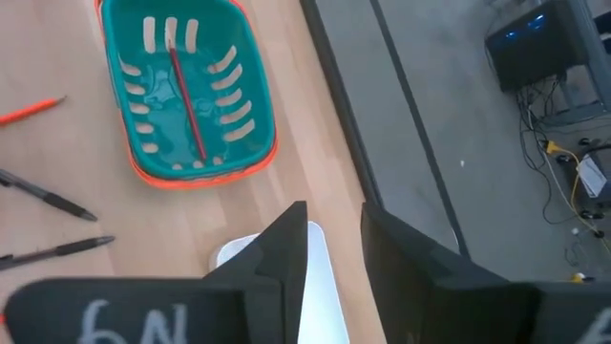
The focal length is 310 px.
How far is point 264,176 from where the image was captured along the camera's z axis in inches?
18.26

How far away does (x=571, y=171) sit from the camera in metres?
2.77

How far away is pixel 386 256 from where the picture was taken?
0.265 feet

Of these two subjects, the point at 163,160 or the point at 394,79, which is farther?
the point at 394,79

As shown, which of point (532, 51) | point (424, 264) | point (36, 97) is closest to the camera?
point (424, 264)

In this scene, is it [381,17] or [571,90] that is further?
[571,90]

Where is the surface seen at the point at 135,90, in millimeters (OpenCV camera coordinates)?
(-220, -104, 401)

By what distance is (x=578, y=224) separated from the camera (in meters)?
2.73

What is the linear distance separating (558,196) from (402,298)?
339.1 centimetres

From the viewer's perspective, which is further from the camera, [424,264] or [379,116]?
[379,116]

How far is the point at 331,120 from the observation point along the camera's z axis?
1.779 feet

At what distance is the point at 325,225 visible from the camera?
0.49 meters

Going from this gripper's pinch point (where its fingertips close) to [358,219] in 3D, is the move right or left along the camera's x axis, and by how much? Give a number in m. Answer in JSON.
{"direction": "right", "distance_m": 0.082}

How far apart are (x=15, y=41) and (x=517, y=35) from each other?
9.677 feet

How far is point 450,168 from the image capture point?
6.700 feet

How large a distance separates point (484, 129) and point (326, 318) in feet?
7.65

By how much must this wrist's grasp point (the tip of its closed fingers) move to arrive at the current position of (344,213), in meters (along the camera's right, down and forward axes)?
(0.057, 0.053, 0.409)

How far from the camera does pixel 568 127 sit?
2.94 m

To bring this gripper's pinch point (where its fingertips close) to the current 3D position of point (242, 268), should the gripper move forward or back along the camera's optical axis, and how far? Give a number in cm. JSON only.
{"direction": "back", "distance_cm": 4.7}

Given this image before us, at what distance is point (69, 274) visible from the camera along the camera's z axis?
0.33 meters

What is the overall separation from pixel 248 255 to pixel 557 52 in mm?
2940

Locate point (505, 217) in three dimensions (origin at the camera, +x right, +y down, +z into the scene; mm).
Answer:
(1464, 340, 2233)

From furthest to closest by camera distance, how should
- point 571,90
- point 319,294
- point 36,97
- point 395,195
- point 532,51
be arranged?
1. point 571,90
2. point 532,51
3. point 395,195
4. point 319,294
5. point 36,97

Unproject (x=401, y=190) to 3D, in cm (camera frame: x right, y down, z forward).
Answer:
(56.7, 11.6, 180.2)

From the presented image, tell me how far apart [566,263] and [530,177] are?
2.521 feet

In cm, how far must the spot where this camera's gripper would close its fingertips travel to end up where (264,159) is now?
27.2

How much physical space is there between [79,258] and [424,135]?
1.97 m
